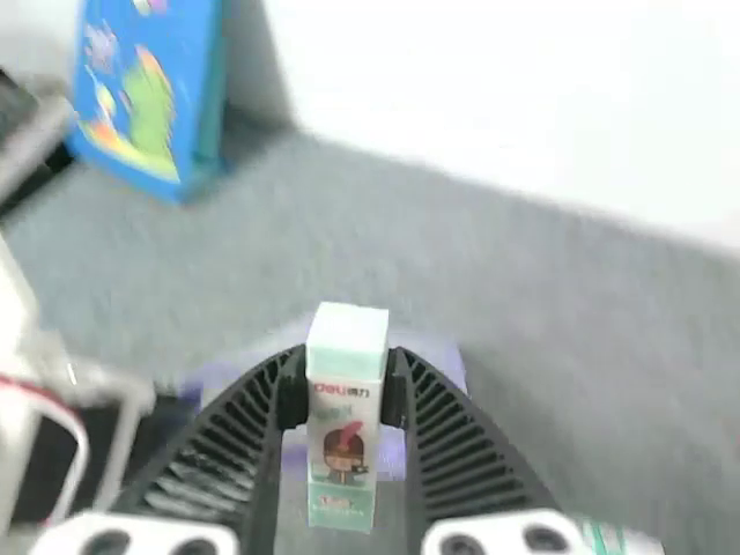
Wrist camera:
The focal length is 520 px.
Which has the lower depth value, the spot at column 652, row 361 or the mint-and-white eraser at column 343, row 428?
That would be the mint-and-white eraser at column 343, row 428.
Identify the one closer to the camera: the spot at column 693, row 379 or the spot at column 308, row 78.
The spot at column 693, row 379 sits closer.
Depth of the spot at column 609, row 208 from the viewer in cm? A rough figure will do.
Roughly 45 centimeters from the viewpoint.
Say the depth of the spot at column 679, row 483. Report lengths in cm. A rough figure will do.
Estimated at 32 centimeters.
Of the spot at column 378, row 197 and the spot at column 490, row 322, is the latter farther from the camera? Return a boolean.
False
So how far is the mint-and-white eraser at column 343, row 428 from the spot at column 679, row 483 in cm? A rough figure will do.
Looks like 29 centimeters.
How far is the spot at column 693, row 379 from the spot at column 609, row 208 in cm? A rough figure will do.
approx 16 centimeters
